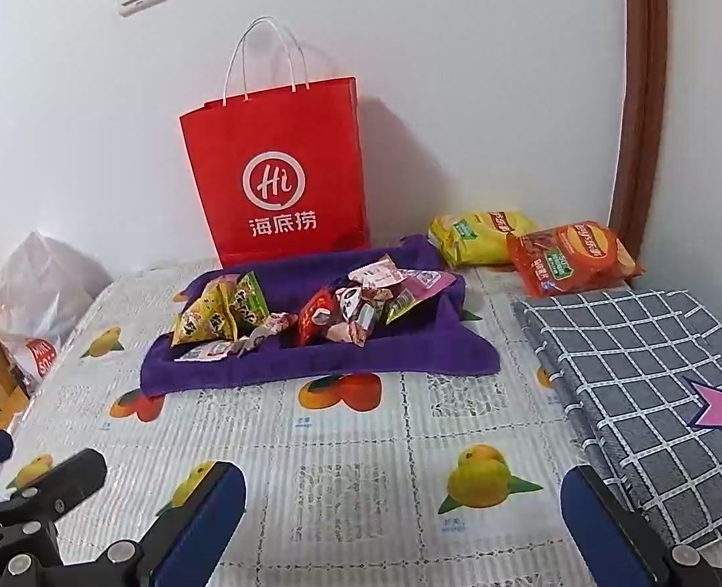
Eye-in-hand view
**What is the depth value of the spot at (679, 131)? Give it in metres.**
0.477

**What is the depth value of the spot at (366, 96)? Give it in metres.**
0.587

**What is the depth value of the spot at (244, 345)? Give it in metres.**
0.416

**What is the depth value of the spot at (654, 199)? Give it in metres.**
0.583

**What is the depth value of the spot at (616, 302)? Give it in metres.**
0.438

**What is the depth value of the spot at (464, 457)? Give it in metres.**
0.319

